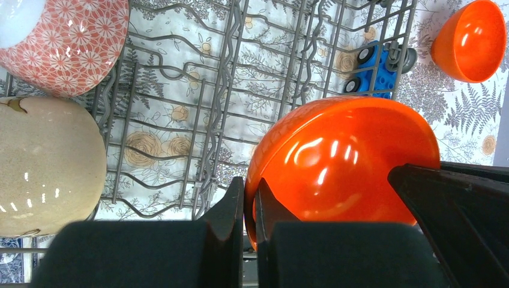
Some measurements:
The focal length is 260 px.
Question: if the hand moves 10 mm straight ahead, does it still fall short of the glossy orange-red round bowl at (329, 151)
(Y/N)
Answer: Y

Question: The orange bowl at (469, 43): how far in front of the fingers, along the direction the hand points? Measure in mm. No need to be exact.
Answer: approx. 291 mm

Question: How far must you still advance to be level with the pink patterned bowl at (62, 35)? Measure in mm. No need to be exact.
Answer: approx. 83 mm

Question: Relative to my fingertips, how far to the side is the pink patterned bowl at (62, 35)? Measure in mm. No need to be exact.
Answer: left: 125 mm

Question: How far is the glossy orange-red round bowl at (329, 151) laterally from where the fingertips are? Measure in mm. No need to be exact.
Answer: right: 51 mm

